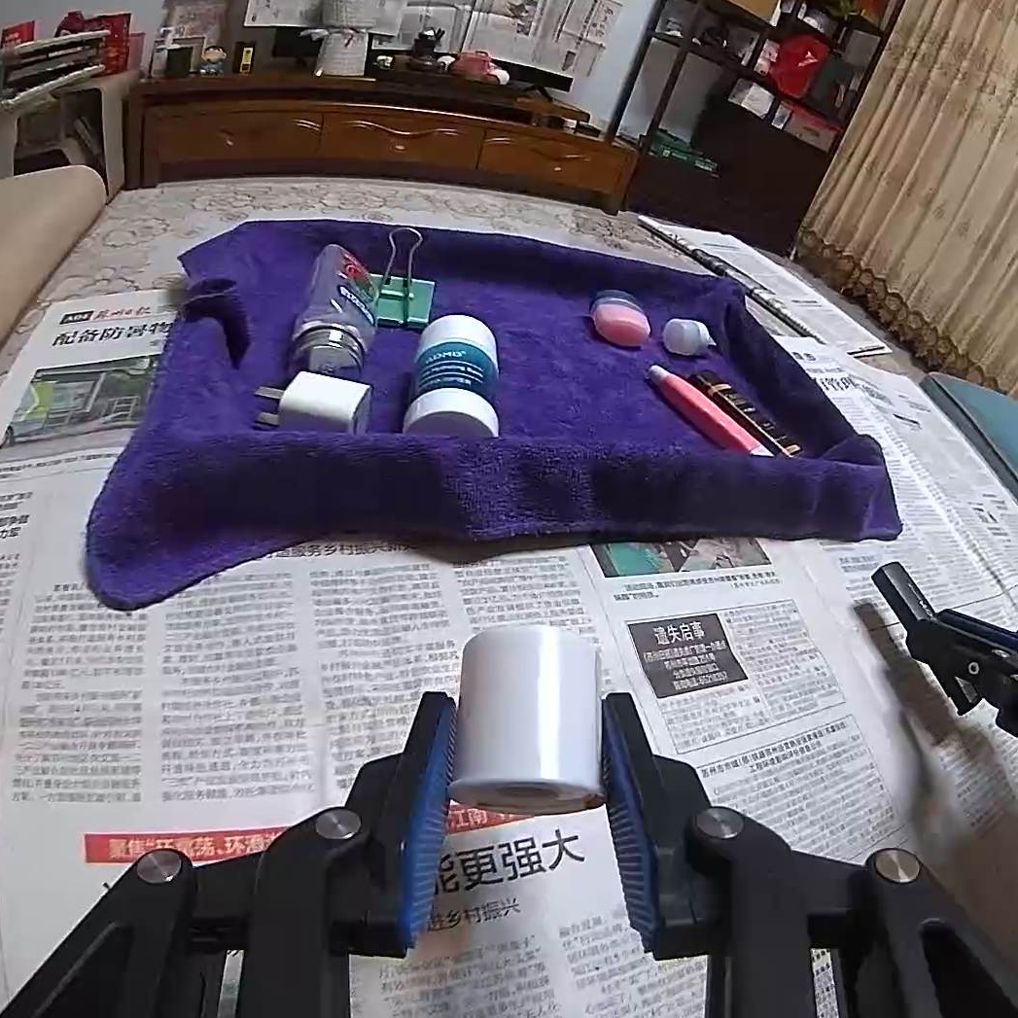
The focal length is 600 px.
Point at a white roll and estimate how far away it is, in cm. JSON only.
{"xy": [526, 741], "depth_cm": 9.9}
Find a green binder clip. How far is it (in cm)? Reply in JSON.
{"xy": [402, 298], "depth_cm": 29.0}
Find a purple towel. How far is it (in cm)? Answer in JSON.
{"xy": [207, 491], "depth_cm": 16.9}
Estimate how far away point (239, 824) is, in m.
0.133
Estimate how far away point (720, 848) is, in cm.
7.1
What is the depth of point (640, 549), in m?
0.237
